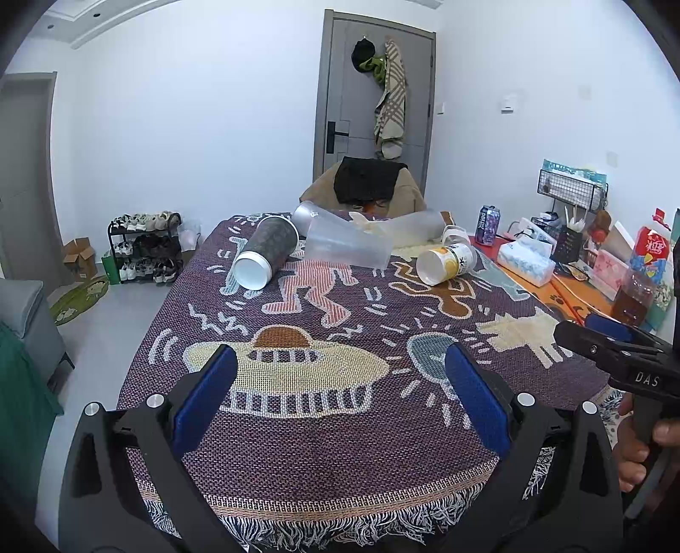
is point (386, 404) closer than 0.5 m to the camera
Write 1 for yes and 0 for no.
1
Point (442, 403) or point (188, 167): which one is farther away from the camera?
Point (188, 167) sits farther back.
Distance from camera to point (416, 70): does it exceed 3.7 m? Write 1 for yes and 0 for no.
0
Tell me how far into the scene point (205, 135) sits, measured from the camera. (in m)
It's about 1.51 m away.
